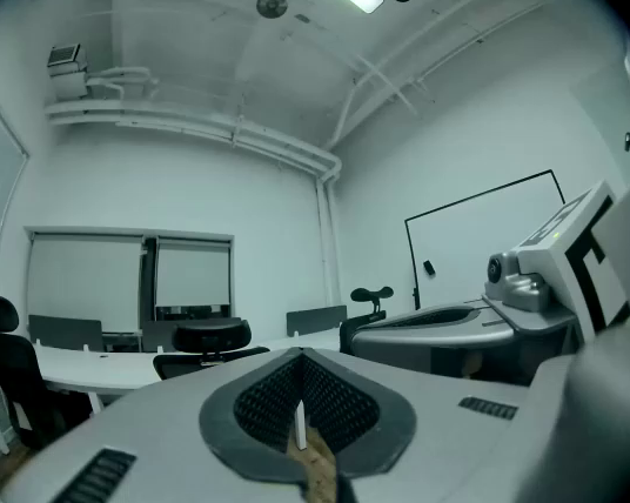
How far off is the spot at pixel [301, 223] from whoever took this picture (m)? A rough figure will do. Answer in JSON.
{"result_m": 2.1}
Tell me how far it is between the spot at pixel [390, 209] and the chair at [206, 346]. Answer in m. A rough figure will do. Answer in JSON.
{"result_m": 2.0}
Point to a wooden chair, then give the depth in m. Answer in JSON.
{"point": null, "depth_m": null}
So is the spot at pixel [390, 158] further from the camera than 3m, would you say? Answer in JSON.
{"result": false}
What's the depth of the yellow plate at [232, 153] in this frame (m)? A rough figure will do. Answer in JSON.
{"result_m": null}
